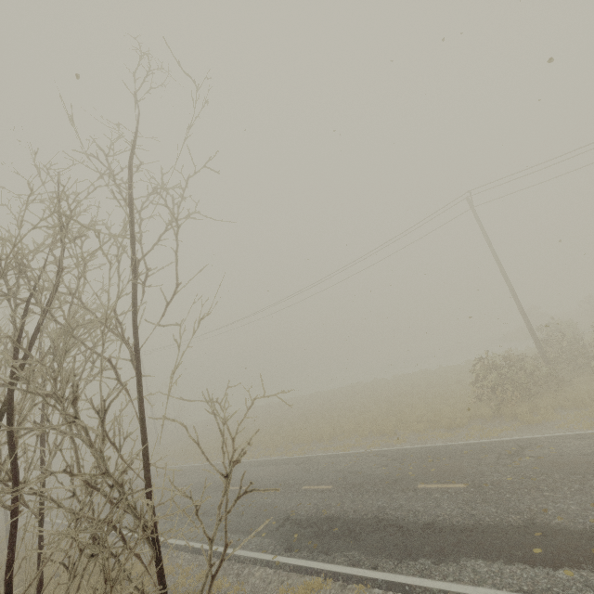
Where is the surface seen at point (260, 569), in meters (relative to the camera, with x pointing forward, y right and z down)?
(8.72, -1.08, 8.00)

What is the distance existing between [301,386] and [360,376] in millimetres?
17825

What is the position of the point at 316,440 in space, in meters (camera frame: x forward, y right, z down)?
(19.23, 1.29, 9.29)

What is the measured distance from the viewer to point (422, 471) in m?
10.9

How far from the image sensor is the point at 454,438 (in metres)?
13.4

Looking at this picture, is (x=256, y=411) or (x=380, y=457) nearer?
(x=380, y=457)

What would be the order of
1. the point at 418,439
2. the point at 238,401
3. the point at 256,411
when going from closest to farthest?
the point at 418,439 < the point at 256,411 < the point at 238,401

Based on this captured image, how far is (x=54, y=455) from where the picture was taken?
4973 mm

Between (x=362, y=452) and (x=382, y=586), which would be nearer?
(x=382, y=586)

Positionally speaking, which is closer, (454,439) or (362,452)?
(454,439)

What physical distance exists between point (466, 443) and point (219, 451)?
781 inches

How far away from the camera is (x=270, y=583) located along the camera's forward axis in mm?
8078

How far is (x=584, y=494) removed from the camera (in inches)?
288

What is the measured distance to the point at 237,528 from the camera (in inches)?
437

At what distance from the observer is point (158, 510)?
15359 millimetres

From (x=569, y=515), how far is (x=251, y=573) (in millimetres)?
8429

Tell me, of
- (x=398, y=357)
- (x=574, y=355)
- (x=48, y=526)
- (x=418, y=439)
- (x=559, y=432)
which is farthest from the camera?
(x=398, y=357)

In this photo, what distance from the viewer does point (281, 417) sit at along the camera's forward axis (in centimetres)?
3050

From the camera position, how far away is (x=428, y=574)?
21.7ft

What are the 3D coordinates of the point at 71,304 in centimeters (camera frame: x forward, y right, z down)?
(489, -372, 13)
